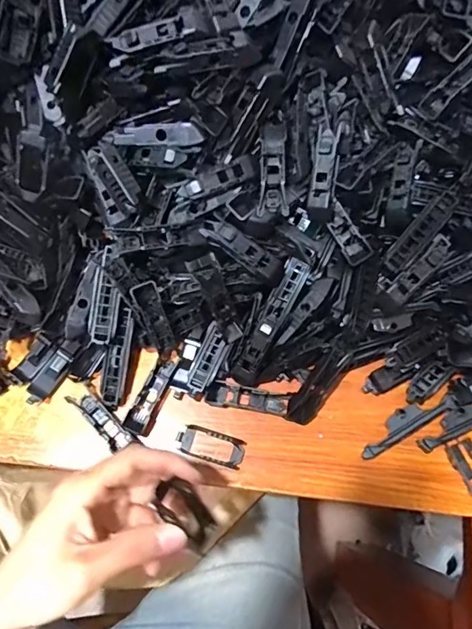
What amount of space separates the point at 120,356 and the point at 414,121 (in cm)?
29.4

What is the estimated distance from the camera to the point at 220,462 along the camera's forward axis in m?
0.329

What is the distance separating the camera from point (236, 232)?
0.318 metres

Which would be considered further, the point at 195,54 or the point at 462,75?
the point at 462,75

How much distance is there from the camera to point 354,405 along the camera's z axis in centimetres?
34.8

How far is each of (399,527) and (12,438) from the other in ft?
2.403

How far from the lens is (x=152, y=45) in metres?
0.286

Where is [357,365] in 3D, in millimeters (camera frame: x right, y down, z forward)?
(98, 42, 354)

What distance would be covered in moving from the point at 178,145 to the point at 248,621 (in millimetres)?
404

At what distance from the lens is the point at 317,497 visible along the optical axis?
12.71 inches

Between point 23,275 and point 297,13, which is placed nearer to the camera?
point 297,13

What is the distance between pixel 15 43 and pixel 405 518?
883mm

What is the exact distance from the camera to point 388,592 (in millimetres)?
759

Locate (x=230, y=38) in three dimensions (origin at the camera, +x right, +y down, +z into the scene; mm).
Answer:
(-4, -175, 285)

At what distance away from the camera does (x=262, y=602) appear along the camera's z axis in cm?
39.7

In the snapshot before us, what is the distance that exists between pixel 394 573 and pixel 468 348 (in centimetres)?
62.7

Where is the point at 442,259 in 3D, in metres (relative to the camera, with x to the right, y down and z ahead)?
(0.153, -0.040, 0.327)

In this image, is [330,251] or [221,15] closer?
[221,15]

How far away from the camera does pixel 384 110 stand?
0.340m

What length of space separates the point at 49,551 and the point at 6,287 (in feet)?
0.610

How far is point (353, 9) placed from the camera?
0.333 m
